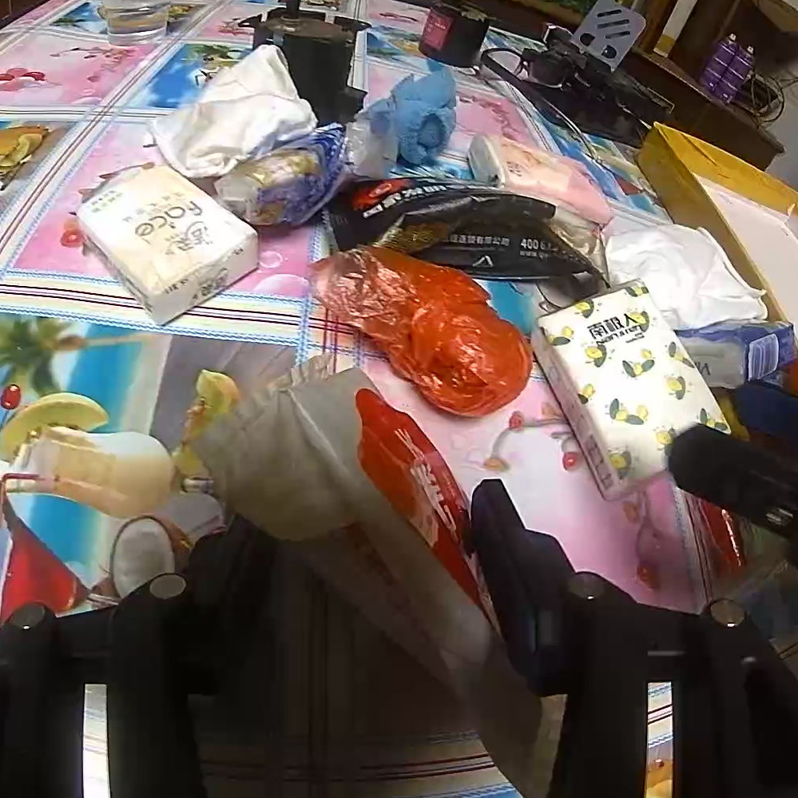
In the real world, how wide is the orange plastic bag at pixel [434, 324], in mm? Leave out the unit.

40

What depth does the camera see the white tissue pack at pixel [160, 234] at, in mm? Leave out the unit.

162

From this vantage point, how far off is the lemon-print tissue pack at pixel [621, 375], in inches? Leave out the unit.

6.4

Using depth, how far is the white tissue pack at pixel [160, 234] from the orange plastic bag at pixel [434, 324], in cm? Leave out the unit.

10.3

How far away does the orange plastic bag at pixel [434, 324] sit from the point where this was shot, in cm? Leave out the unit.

15.8

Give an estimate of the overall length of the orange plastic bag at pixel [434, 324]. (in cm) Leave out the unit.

7.5

